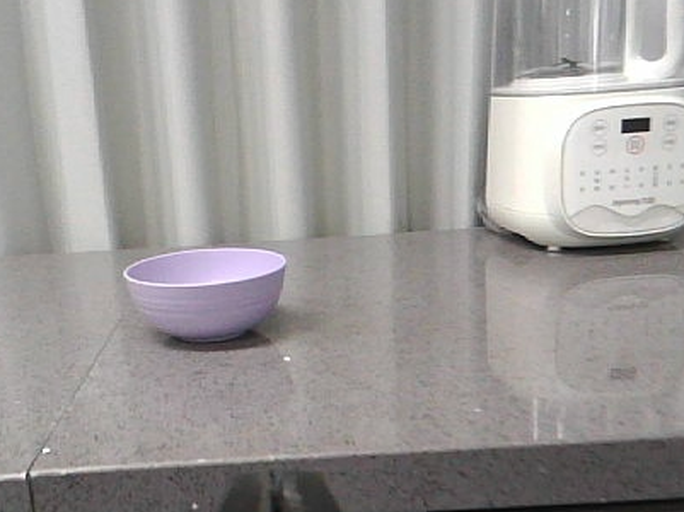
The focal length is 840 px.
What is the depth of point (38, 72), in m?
1.053
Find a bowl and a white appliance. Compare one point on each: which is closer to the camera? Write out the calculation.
Bowl: pixel (205, 294), depth ≈ 62.8 cm
White appliance: pixel (596, 140), depth ≈ 84.2 cm
Compare the depths: 62.8 < 84.2
Answer: bowl
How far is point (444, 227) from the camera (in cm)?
110.8
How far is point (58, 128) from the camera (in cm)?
105.6
